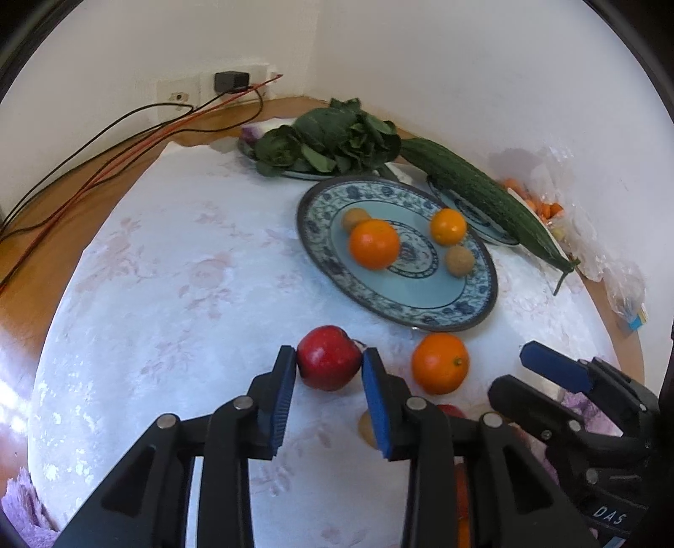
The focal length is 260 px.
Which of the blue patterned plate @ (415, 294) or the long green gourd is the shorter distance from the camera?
The blue patterned plate.
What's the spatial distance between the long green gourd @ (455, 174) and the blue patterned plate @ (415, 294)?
About 18.6 cm.
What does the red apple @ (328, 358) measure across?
About 2.9 cm.
